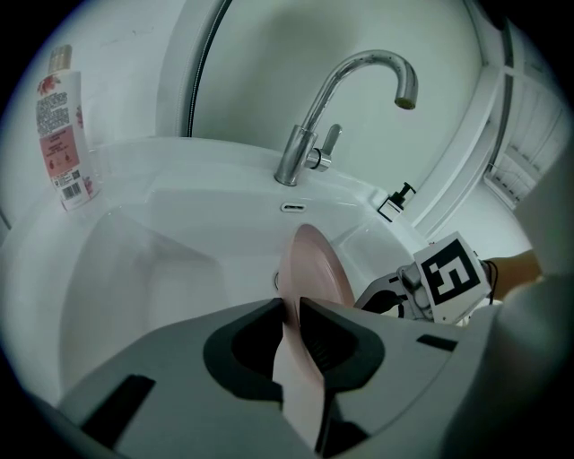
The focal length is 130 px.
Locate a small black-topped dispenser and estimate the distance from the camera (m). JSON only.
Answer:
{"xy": [392, 202], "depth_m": 0.390}

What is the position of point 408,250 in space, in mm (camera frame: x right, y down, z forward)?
(346, 59, 320)

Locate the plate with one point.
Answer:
(316, 269)

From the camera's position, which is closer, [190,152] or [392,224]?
[190,152]

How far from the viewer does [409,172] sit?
68.0 centimetres

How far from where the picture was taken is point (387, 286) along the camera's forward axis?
0.161 metres

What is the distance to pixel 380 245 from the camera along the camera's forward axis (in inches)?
14.35

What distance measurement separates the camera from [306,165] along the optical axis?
0.250 metres

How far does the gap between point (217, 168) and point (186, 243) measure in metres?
0.137

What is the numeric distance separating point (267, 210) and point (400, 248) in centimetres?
38.2

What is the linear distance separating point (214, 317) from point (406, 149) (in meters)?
0.965

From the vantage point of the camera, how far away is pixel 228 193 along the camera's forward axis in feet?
0.602

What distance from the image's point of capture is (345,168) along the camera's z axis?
48.6 centimetres

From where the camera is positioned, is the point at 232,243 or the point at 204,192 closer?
the point at 204,192

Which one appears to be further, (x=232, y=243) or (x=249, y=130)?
(x=249, y=130)

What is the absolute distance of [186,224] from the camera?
0.584ft

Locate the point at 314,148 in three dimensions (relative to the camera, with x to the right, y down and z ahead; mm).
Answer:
(49, -163, 243)

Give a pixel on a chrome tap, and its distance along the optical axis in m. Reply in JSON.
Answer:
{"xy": [294, 156], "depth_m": 0.219}

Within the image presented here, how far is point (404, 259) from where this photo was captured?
0.317 meters

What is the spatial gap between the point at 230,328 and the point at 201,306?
176mm

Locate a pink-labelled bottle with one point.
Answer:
(64, 134)
